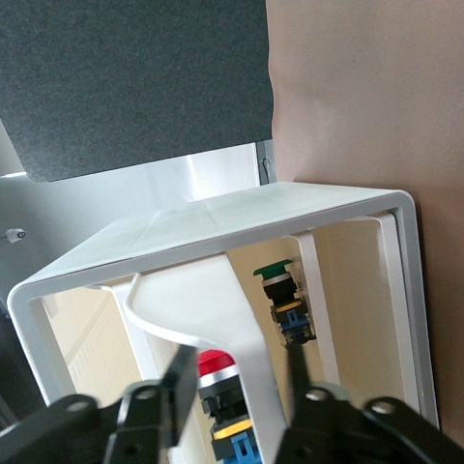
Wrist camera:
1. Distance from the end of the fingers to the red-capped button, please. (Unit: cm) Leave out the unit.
4.0
